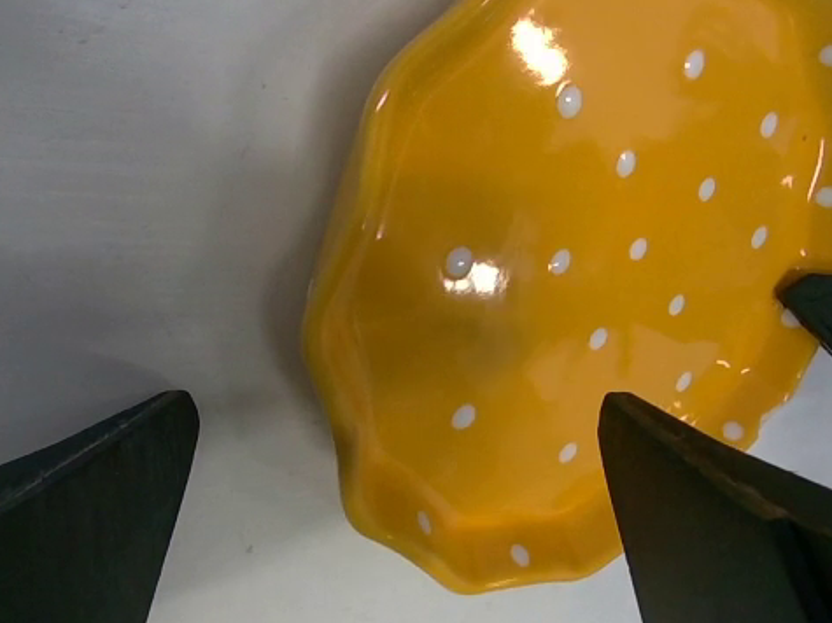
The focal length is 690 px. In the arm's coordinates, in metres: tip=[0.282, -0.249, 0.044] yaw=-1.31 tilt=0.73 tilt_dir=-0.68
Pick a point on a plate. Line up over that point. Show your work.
Plate: pixel (605, 226)
Spot straight below the gripper: (361, 375)
Offset right in the image ≈ 0.074 m
Offset up in the image ≈ 0.023 m
Image right, in the arm's axes = (cos(yaw), sin(yaw)) = (cos(-1.31), sin(-1.31)) = (0.258, -0.966)
Image up, in the arm's axes = (-sin(yaw), cos(yaw)) = (0.966, 0.258)
Move = offset right × image right + offset up × image up = 0.074 × (0.258, -0.966) + 0.023 × (0.966, 0.258) = (0.041, -0.066) m
New position = tip + move = (0.282, -0.249) + (0.041, -0.066) = (0.323, -0.315) m
Length of the move = √(0.041² + (-0.066)²) = 0.078 m
Lined up to begin with (within 0.02 m)? 0.078 ≥ 0.02, so no
